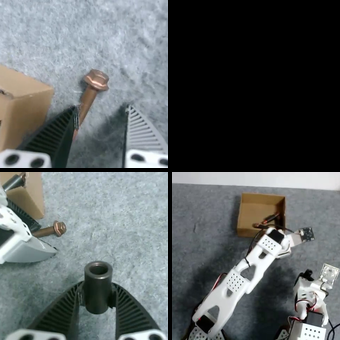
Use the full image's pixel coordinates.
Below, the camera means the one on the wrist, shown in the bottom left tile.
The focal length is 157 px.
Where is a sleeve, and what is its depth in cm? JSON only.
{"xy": [97, 284], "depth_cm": 10.4}
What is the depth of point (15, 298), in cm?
17.9
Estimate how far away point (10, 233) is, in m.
0.118
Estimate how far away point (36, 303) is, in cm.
17.2
